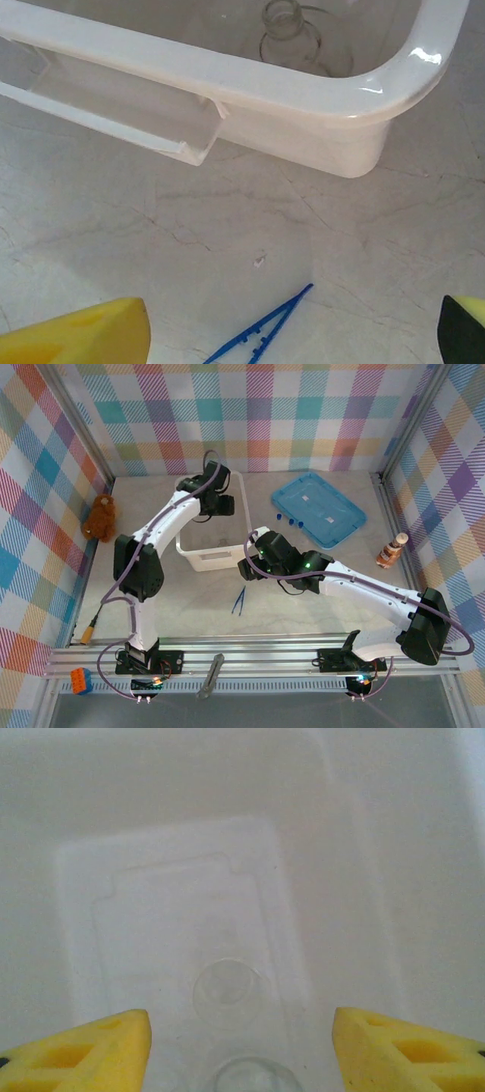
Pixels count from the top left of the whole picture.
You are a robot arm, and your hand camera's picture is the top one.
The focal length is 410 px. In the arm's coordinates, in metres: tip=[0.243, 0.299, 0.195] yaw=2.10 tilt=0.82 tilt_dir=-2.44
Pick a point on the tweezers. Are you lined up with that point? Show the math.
Tweezers: pixel (258, 353)
Where the gripper would land, going straight down: (343, 314)
Gap right in the picture ≈ -0.055 m
Gap up in the picture ≈ -0.023 m
Picture right, in the arm's axes = (cos(yaw), sin(yaw)) = (cos(2.10), sin(2.10)) = (-0.505, 0.863)
Picture up, in the arm's axes = (-sin(yaw), cos(yaw)) = (-0.863, -0.505)
Move = gap right · picture right + gap up · picture up = -0.055 · (-0.505, 0.863) + (-0.023) · (-0.863, -0.505) = (0.048, -0.036) m
Target = tip + move = (0.243, 0.299) + (0.048, -0.036) = (0.291, 0.263) m
Length of the move = √(0.048² + (-0.036)²) = 0.060 m
Lined up (within 0.02 m)? 0.060 ≥ 0.02, so no
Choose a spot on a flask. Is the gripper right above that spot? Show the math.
Flask: pixel (290, 32)
Where the gripper would land, going straight down: (343, 314)
Gap right in the picture ≈ -0.016 m
Gap up in the picture ≈ 0.151 m
Picture right, in the arm's axes = (cos(yaw), sin(yaw)) = (cos(2.10), sin(2.10)) = (-0.505, 0.863)
Picture up, in the arm's axes = (-sin(yaw), cos(yaw)) = (-0.863, -0.505)
Move = gap right · picture right + gap up · picture up = -0.016 · (-0.505, 0.863) + 0.151 · (-0.863, -0.505) = (-0.122, -0.090) m
Target = tip + move = (0.243, 0.299) + (-0.122, -0.090) = (0.121, 0.209) m
Length of the move = √((-0.122)² + (-0.090)²) = 0.152 m
Lined up (within 0.02 m)? 0.152 ≥ 0.02, so no
